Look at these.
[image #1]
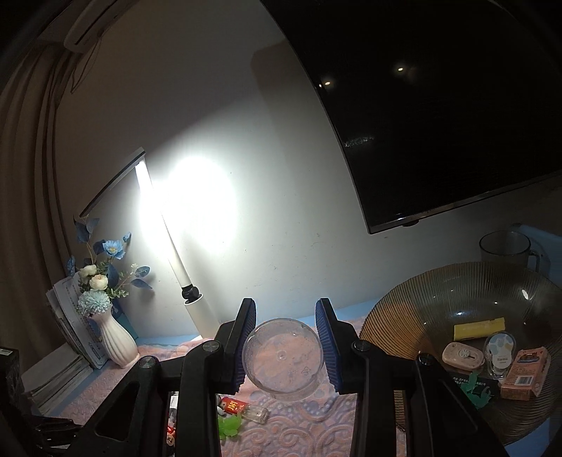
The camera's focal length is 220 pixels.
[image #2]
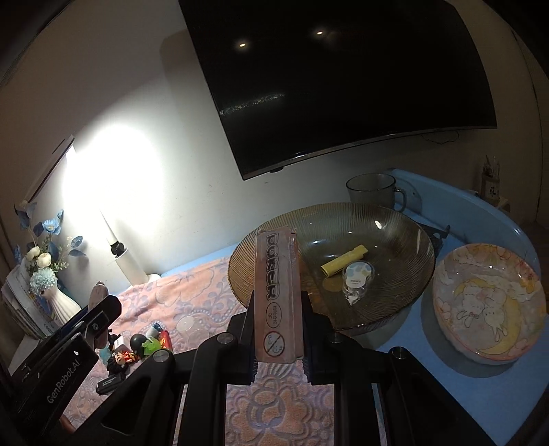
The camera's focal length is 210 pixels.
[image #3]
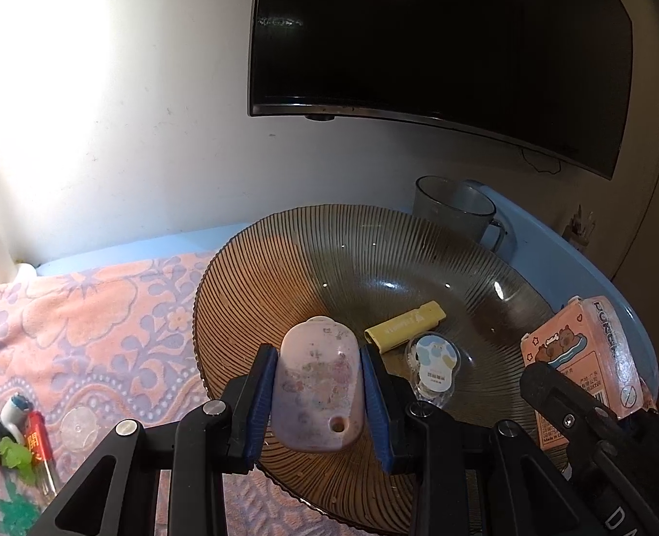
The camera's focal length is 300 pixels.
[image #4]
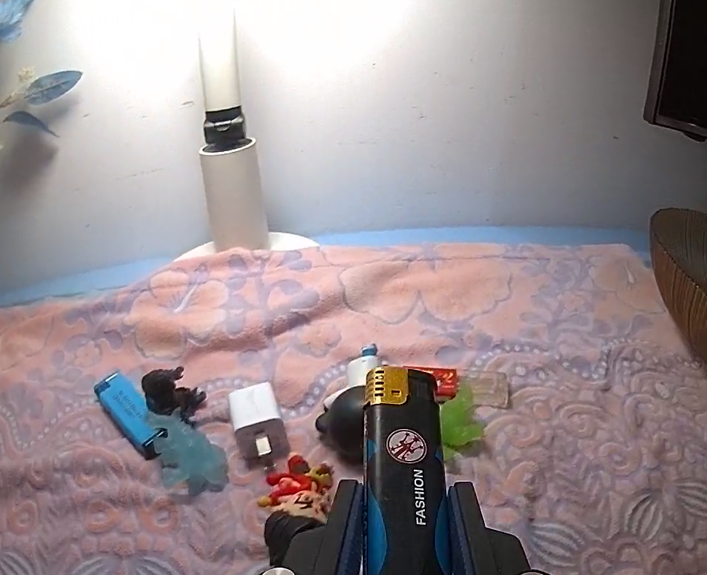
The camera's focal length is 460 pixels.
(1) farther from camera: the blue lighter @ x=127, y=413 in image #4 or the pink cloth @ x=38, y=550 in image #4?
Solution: The blue lighter.
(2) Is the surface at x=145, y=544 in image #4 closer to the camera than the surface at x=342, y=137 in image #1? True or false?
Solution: True.
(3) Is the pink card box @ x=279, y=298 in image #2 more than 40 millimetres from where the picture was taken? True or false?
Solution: True.
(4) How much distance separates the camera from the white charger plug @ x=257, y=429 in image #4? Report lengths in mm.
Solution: Approx. 222 millimetres.
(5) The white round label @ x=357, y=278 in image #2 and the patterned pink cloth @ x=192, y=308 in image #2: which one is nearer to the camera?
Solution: The white round label.
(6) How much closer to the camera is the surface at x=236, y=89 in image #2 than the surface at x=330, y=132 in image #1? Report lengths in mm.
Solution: 54 millimetres.
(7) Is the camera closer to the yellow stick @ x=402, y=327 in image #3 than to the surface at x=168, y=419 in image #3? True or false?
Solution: False.
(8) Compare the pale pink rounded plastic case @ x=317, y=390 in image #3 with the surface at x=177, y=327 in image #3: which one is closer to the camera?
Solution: The pale pink rounded plastic case @ x=317, y=390 in image #3.
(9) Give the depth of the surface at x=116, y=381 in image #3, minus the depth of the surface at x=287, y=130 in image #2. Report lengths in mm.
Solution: -155 millimetres.
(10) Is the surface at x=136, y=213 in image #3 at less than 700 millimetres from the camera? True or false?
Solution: True.
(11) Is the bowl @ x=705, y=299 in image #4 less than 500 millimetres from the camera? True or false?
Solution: True.
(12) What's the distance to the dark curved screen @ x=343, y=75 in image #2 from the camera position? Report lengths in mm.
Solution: Approx. 289 millimetres.
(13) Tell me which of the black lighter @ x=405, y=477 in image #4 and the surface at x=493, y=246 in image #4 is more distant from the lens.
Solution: The surface at x=493, y=246 in image #4.
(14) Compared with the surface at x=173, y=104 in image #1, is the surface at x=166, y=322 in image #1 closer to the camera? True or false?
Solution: False.
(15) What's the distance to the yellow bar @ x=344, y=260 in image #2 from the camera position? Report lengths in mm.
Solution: Approx. 317 millimetres.
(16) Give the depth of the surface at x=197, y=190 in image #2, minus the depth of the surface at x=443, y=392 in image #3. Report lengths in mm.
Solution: 258 millimetres.
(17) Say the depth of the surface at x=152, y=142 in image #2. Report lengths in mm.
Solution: Approx. 375 millimetres.
